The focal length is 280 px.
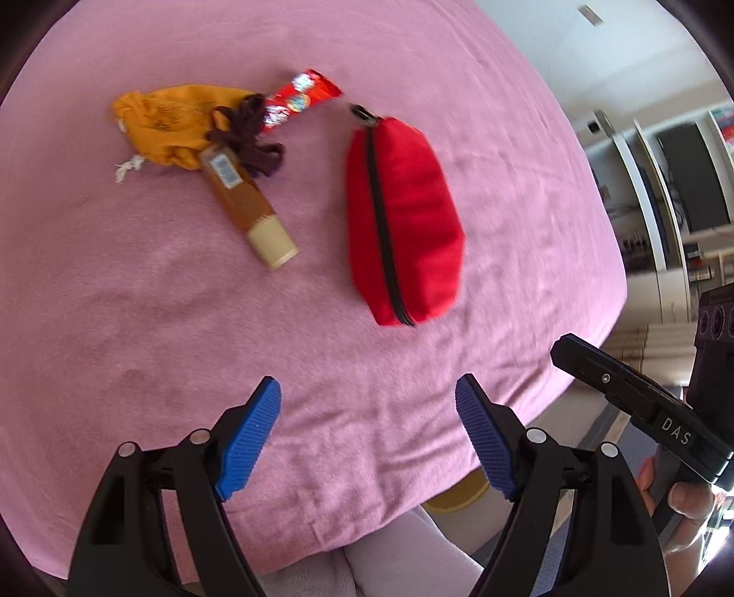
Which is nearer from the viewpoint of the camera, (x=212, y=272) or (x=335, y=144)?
(x=212, y=272)

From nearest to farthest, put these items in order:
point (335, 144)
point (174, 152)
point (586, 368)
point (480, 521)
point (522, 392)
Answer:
point (586, 368), point (174, 152), point (335, 144), point (522, 392), point (480, 521)

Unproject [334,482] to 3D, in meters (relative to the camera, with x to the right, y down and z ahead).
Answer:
(-0.030, 0.156, 0.216)

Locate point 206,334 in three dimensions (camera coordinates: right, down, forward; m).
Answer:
(-0.127, 0.021, 0.196)

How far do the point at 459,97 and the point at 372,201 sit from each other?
29.4 centimetres

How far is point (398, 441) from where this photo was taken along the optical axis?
240 millimetres

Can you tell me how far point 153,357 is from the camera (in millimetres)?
177

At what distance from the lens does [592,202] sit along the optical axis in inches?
18.50

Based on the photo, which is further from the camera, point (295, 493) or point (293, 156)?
point (293, 156)

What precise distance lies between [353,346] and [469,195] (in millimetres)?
228

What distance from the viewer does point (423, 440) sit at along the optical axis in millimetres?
247

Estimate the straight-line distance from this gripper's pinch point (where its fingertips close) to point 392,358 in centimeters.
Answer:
12.0

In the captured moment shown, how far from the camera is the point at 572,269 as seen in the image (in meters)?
0.384

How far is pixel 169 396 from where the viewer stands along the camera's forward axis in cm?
17.7

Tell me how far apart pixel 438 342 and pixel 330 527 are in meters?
0.212

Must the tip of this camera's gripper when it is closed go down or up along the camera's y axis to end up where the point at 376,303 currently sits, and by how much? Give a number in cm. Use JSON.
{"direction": "up", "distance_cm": 3.8}

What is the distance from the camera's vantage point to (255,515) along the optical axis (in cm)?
18.5

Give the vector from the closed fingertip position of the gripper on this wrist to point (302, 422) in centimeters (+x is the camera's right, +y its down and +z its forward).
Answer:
(-5.4, 5.9, 8.4)

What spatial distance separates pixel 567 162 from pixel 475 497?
0.839 m

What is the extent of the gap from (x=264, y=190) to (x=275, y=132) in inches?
2.65

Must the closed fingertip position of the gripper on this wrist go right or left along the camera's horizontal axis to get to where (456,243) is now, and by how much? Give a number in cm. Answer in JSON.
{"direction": "right", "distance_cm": 7.1}

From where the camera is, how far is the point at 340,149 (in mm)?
251

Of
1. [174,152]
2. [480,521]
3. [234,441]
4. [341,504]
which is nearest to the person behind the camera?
[234,441]

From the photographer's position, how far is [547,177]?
0.393 meters

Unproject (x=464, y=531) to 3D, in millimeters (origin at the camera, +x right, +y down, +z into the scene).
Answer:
(280, 653, 595)

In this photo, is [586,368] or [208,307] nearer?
[586,368]

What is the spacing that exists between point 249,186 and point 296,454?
0.722ft
